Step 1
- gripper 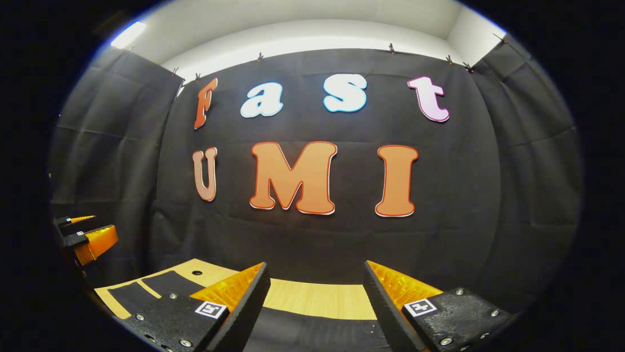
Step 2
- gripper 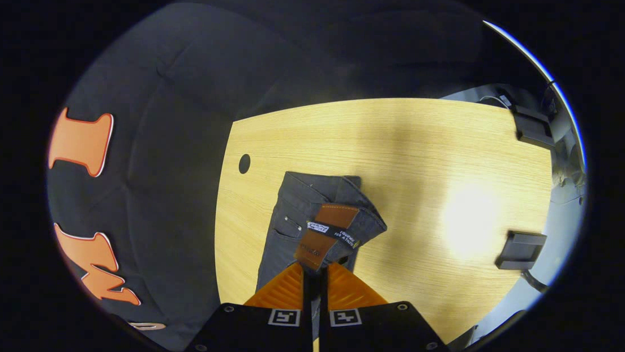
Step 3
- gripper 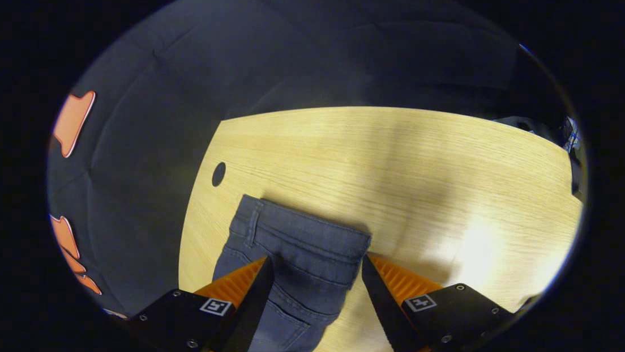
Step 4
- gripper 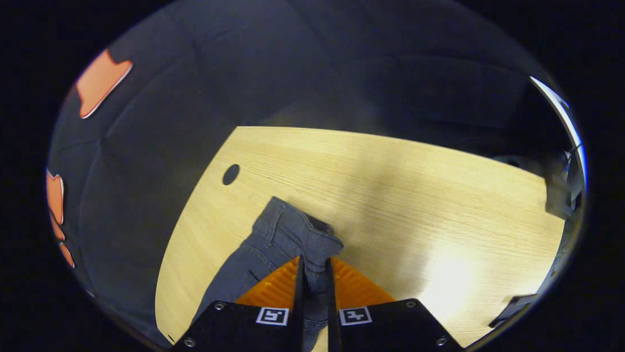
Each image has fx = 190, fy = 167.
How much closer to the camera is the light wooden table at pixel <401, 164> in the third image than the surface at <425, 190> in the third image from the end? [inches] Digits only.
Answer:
1.6
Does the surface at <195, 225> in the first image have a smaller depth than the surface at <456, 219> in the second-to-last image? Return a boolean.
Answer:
false
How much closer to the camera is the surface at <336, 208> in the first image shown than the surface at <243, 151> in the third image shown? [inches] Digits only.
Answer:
4.6
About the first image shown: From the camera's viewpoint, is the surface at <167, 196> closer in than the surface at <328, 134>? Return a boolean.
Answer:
false
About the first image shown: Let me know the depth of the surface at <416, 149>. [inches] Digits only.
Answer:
7.8
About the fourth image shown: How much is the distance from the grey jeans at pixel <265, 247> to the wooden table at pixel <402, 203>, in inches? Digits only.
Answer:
7.0
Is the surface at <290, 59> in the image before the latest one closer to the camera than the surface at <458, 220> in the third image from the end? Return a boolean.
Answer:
false
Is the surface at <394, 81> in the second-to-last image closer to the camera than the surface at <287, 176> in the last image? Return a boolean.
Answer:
false
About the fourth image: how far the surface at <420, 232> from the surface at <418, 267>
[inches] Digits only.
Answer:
1.7
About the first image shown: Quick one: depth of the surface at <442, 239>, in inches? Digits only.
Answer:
7.4
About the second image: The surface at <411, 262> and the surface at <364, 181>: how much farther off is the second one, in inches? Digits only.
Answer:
2.7
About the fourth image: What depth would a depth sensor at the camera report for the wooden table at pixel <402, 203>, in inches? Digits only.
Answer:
7.5
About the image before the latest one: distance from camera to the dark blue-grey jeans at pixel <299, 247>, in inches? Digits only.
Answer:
6.7
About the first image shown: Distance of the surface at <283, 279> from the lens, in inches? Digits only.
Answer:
27.3
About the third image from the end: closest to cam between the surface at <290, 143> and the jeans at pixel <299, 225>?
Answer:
jeans at pixel <299, 225>
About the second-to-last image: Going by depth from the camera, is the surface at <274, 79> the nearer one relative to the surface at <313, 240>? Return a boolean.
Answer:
false
